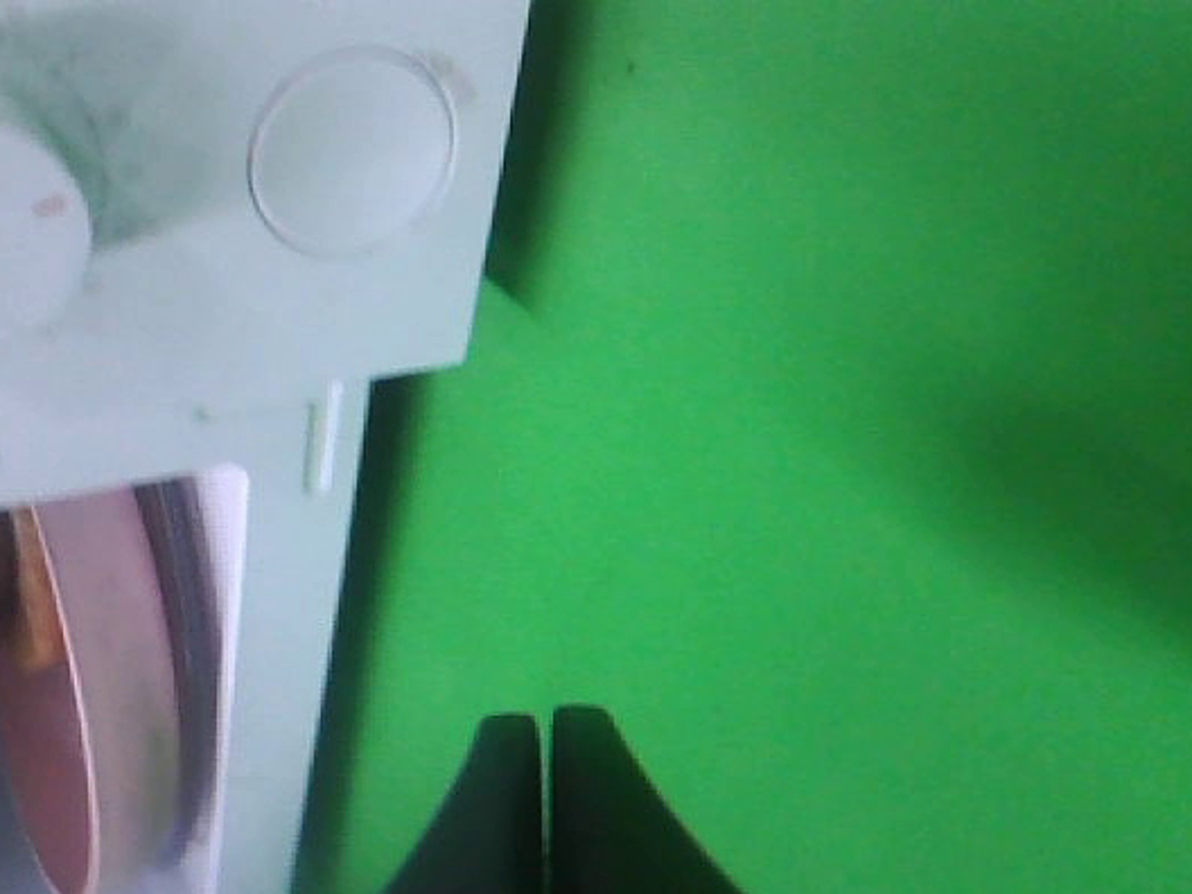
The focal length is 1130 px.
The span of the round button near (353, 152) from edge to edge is 0.033 metres.
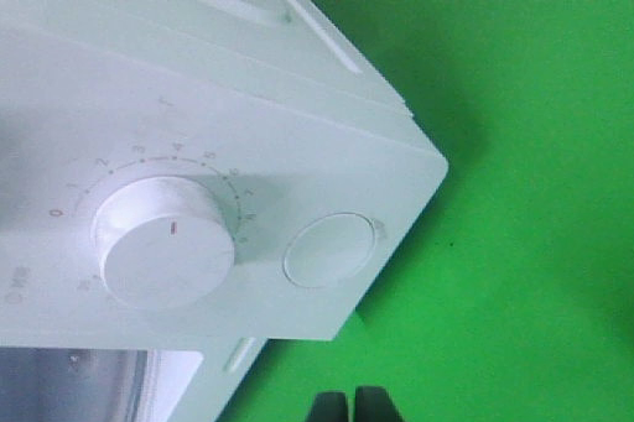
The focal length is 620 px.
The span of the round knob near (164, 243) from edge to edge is 0.034 metres.
